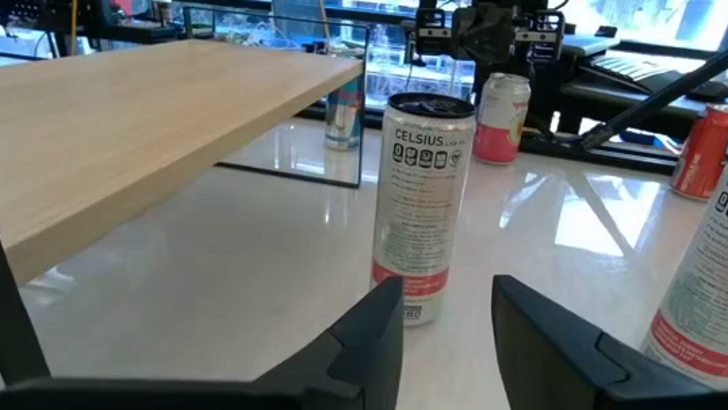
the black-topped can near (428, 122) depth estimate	24.7 centimetres
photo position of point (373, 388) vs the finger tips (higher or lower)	lower
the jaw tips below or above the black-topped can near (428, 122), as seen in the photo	below
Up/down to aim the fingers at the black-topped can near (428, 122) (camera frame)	up
